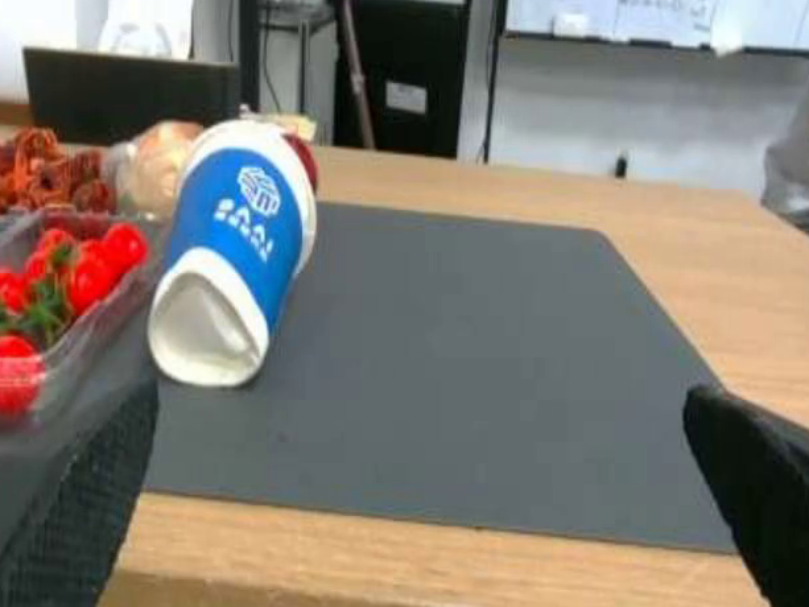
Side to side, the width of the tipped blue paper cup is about 79 mm.
